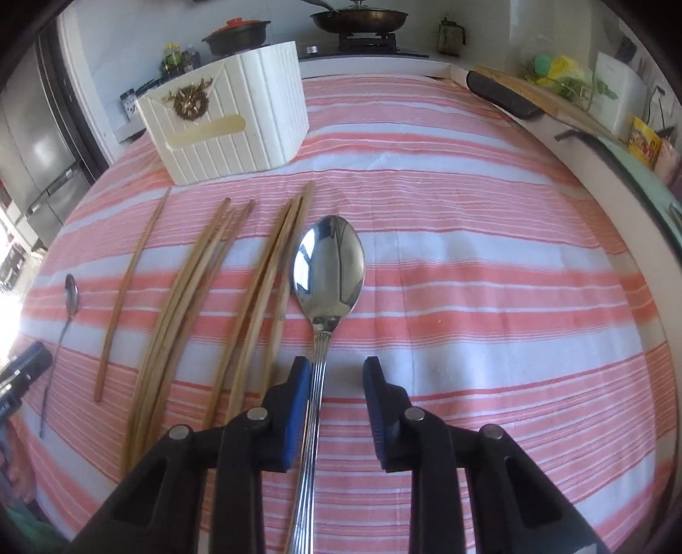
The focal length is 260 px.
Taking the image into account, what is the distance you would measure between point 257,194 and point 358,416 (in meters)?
0.192

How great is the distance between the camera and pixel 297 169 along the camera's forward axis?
22.6cm

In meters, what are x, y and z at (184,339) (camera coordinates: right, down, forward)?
(-0.094, 0.028, 0.140)

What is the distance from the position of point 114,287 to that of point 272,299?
0.540ft

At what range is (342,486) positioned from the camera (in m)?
0.094

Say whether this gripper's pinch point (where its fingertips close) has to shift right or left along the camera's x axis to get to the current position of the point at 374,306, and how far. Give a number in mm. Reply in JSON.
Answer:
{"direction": "right", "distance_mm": 19}

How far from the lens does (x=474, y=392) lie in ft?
0.362

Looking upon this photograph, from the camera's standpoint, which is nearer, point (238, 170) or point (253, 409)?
point (253, 409)

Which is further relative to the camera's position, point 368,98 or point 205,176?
point 368,98

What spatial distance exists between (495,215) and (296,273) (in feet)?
0.526

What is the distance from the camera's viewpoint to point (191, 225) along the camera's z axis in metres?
0.199

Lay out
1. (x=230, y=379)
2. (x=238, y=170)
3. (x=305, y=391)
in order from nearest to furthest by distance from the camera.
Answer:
(x=305, y=391) < (x=230, y=379) < (x=238, y=170)

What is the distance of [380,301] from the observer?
14.5cm

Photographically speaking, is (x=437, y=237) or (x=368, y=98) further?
(x=368, y=98)

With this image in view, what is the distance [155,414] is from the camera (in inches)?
4.46

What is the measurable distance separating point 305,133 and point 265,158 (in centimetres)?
8.0

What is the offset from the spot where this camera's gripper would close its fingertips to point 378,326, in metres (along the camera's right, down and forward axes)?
(0.021, -0.020, 0.008)

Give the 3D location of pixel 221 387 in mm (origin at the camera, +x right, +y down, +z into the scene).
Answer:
(-61, 49, 123)

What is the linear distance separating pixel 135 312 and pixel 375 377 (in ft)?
0.583

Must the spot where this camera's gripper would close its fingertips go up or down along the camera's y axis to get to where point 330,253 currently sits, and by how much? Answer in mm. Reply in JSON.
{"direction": "up", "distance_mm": 59}

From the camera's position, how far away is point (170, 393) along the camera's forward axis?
122 millimetres

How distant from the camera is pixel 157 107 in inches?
6.22

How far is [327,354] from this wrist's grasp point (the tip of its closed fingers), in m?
0.009

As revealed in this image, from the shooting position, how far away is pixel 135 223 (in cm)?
21.9

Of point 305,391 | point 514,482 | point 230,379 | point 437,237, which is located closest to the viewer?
point 514,482

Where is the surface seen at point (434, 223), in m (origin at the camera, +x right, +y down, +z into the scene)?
(0.069, -0.051, 0.173)
